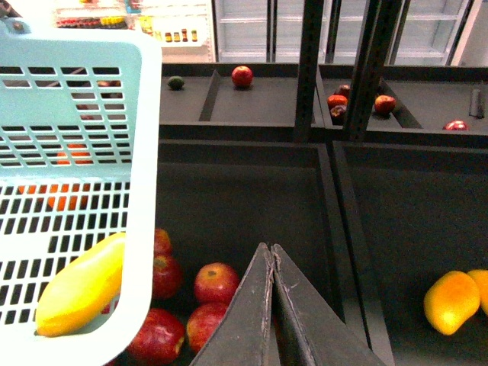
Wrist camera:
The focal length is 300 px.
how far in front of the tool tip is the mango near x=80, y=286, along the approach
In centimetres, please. 12.4 centimetres more.
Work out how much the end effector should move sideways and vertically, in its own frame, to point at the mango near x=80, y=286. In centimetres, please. Shift 16.4 centimetres left and 15.6 centimetres down.
